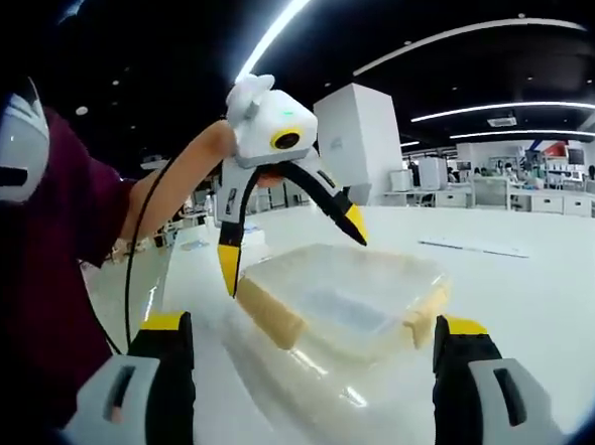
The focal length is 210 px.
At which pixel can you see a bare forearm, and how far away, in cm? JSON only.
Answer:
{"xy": [170, 186], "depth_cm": 24.7}

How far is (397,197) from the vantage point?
2.984 meters

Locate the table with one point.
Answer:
[544,272]

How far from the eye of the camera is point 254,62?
2071mm

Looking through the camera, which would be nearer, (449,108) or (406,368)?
(406,368)

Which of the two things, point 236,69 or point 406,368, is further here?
point 236,69

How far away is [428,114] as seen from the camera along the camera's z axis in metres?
4.008

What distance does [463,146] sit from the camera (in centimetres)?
500.4

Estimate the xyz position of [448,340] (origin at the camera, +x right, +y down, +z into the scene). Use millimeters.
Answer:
(65, 52, 65)

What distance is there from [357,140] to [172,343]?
11.062 ft

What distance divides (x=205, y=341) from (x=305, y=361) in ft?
0.442

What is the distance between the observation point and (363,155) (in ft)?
9.760

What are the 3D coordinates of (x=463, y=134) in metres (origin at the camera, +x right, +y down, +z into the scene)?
(4.827, -2.668, 4.482)

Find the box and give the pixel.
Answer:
[337,302]

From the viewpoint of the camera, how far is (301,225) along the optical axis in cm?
103.0

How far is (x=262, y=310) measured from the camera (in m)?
0.161

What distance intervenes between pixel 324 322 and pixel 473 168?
759.6 centimetres

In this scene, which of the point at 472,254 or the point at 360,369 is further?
the point at 472,254

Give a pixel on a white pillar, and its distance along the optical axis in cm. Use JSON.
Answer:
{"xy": [360, 146], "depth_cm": 299.3}

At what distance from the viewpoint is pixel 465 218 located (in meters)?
0.629

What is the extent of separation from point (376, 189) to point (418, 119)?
10.197 ft
